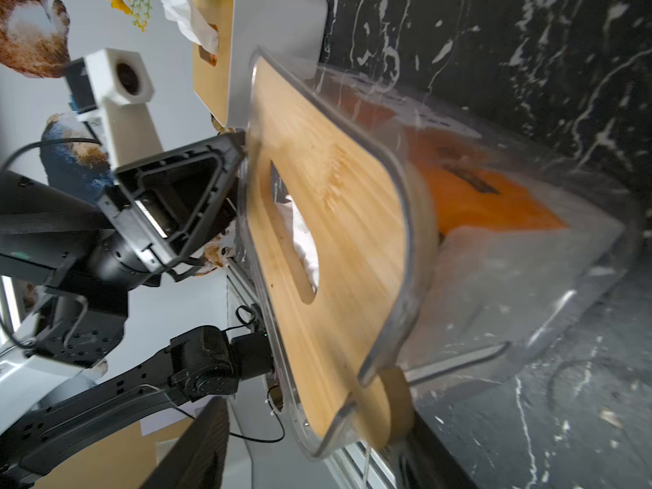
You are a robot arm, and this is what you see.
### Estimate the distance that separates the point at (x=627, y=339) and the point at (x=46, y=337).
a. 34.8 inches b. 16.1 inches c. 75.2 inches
b.

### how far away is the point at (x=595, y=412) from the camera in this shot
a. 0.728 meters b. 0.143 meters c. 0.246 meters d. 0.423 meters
b.

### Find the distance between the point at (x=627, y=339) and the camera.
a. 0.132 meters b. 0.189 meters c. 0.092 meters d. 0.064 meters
a.

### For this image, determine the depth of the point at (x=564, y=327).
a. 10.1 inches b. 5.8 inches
b.

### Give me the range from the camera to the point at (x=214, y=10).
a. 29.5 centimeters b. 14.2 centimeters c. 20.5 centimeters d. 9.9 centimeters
a.

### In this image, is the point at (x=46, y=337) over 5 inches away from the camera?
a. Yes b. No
a.

